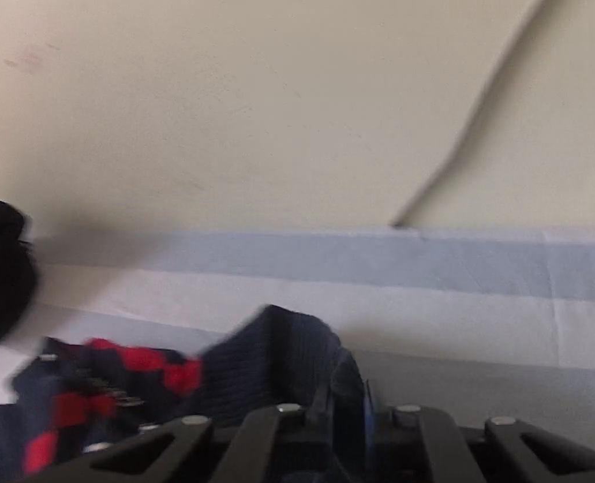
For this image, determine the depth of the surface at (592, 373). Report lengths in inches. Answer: About 6.0 inches.
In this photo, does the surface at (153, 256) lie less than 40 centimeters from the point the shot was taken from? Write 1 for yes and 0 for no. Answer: 1
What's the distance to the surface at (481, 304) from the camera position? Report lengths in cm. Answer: About 19.1 centimeters.
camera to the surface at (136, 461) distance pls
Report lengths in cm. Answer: About 7.3 centimeters.
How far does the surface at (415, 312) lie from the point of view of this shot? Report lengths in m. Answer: About 0.202 meters.
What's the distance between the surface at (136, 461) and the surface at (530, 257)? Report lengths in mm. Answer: About 188 millimeters.
